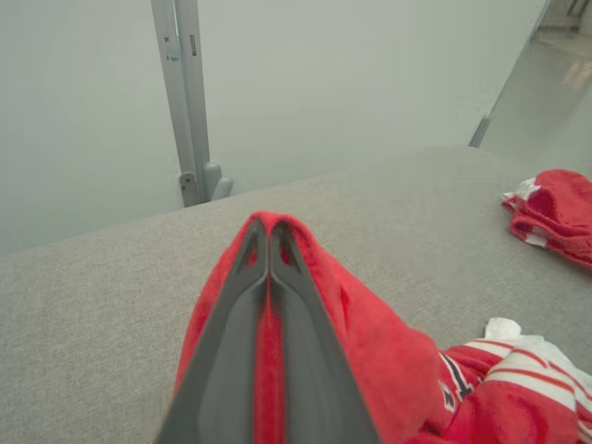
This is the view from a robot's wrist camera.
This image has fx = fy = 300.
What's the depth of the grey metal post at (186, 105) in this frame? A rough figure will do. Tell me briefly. 20 inches, roughly.
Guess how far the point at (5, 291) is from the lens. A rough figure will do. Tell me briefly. The point at (5, 291) sits about 9 inches away.
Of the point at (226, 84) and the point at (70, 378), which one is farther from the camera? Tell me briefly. The point at (226, 84), I'd say.
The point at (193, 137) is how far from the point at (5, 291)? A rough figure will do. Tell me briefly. Somewhere around 16 inches.
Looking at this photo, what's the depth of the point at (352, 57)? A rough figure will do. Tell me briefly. Maybe 25 inches.
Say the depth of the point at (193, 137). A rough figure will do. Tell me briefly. 22 inches.
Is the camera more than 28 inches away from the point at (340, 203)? no
